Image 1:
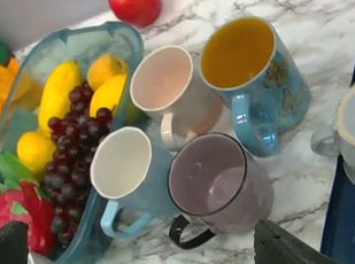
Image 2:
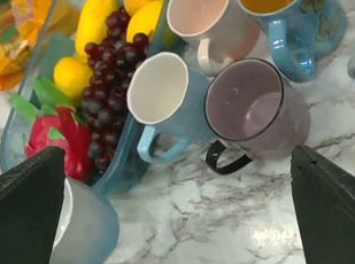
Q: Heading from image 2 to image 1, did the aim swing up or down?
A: up
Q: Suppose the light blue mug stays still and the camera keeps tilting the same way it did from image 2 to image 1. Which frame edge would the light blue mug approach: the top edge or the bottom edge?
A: the bottom edge
